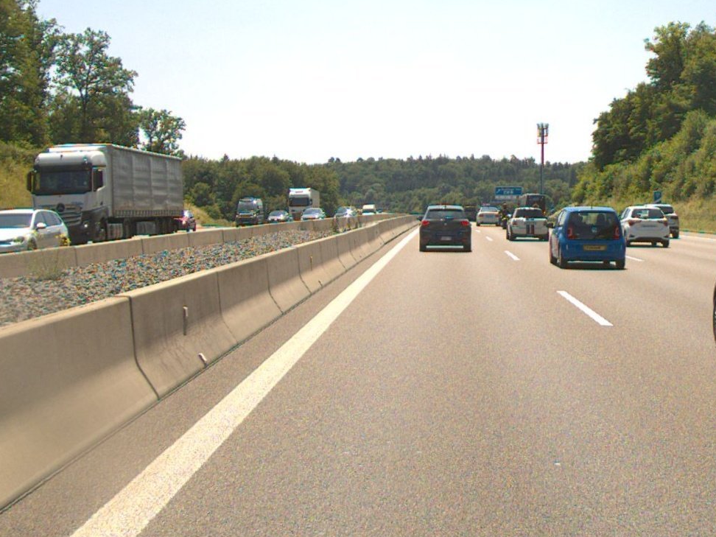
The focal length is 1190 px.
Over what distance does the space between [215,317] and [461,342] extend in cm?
269

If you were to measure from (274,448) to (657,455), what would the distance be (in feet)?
7.77

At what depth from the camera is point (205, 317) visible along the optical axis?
38.9 ft

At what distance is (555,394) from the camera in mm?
9539

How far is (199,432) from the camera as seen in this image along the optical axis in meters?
8.10

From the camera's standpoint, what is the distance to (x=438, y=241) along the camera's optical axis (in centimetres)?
3688

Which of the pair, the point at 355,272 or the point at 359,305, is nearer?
the point at 359,305

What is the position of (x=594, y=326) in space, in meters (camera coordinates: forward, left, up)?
(14.69, -2.95, -0.70)

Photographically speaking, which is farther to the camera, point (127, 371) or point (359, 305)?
point (359, 305)

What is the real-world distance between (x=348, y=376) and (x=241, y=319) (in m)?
3.28

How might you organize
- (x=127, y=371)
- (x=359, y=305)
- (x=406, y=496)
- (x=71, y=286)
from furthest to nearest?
(x=359, y=305) → (x=71, y=286) → (x=127, y=371) → (x=406, y=496)

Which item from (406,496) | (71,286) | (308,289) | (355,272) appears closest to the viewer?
(406,496)

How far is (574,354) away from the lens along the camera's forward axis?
1201cm

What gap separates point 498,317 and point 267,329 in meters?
3.29

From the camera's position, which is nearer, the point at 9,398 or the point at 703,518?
the point at 703,518

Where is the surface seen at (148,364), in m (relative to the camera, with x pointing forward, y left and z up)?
(9.45, 1.61, -0.70)

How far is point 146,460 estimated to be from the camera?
724 cm

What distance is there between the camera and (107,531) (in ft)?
18.9

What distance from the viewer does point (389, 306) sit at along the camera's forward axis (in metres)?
17.7

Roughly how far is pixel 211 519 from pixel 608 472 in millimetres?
2280

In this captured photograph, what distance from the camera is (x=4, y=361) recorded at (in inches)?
259

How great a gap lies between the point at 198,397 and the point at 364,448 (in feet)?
7.91

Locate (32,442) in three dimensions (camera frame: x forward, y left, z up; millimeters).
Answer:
(6756, 1758, -895)
